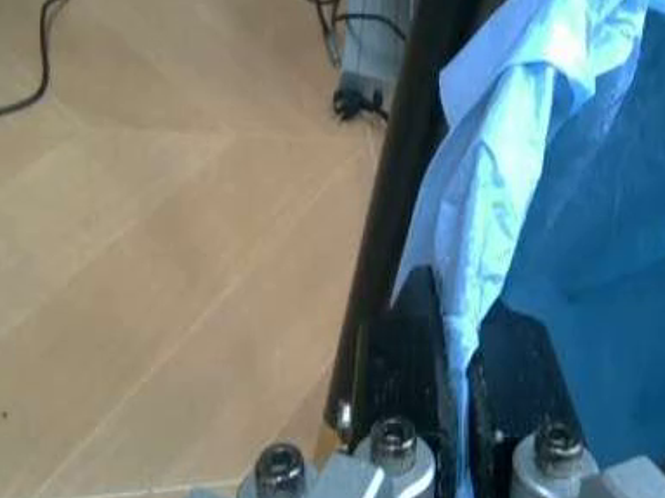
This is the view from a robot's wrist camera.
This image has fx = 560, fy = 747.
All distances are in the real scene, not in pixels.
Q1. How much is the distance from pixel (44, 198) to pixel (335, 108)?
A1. 410 mm

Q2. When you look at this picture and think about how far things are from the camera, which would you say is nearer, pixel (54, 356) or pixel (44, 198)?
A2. Pixel (54, 356)

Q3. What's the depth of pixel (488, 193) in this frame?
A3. 100 mm

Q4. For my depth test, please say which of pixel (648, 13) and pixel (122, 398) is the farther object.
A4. Pixel (122, 398)

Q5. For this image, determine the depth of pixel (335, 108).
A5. 897 mm

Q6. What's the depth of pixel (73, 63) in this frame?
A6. 876 mm

